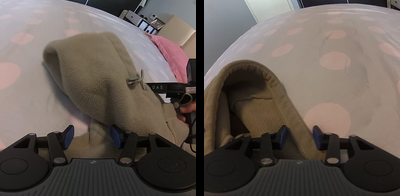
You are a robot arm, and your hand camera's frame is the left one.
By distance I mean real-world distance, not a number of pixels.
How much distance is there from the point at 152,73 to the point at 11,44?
1.726 feet

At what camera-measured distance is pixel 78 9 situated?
0.585 metres

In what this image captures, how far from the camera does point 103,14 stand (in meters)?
0.748

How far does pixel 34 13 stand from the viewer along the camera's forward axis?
0.337 metres

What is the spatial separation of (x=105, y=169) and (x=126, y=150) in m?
0.023

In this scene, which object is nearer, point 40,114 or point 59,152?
point 59,152

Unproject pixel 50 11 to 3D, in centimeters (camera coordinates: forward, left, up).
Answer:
(40.4, 23.3, 44.2)

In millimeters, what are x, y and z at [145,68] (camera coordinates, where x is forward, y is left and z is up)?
(443, -207, 130)

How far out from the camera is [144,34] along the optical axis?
3.279 ft

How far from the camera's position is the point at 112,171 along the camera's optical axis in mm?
54

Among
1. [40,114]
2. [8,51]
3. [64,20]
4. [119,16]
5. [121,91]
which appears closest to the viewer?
[121,91]

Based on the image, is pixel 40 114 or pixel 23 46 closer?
pixel 40 114

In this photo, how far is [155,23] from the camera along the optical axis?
4.309ft

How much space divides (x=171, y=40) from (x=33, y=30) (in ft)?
5.045

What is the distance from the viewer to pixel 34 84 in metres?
0.179

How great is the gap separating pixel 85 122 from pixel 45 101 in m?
0.075

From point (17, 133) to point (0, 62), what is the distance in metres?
0.162

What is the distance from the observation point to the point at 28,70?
0.616 feet

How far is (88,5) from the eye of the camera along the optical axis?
1467 millimetres

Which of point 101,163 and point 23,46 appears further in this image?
point 23,46

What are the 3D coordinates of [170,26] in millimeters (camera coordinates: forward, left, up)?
(1070, -1004, 980)

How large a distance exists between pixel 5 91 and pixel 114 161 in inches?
7.64

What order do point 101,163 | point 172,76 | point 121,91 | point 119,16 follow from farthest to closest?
point 119,16 → point 172,76 → point 121,91 → point 101,163
